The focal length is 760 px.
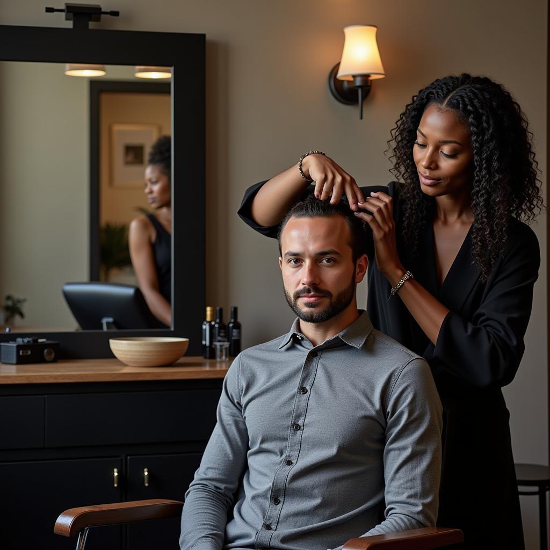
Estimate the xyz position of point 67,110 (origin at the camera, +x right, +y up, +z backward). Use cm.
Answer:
(-80, 63, -292)

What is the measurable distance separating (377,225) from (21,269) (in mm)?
1687

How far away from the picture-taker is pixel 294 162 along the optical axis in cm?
308

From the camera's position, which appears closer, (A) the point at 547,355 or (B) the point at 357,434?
(B) the point at 357,434

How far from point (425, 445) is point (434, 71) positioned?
2.01 m

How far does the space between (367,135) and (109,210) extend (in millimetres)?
1095

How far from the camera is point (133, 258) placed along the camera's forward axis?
297 cm

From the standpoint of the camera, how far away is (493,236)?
1780 mm

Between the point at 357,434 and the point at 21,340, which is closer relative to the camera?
the point at 357,434

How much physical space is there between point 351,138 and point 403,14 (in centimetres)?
56

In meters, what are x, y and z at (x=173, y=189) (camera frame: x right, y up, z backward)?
(-0.40, 0.33, -2.96)

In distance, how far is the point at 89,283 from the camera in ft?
9.61

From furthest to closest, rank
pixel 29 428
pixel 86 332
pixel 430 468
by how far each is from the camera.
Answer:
pixel 86 332 > pixel 29 428 > pixel 430 468

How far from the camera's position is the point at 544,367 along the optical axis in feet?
10.5

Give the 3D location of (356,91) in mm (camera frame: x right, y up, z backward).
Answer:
(332, 744, -3064)

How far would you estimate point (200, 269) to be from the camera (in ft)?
9.74

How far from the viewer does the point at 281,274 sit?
3119 millimetres

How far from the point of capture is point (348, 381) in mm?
1688

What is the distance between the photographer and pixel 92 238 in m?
2.94

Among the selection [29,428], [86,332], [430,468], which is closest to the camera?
[430,468]

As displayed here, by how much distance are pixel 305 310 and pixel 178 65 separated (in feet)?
5.21

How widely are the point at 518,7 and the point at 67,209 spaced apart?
6.75ft

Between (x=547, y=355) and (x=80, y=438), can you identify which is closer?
(x=80, y=438)
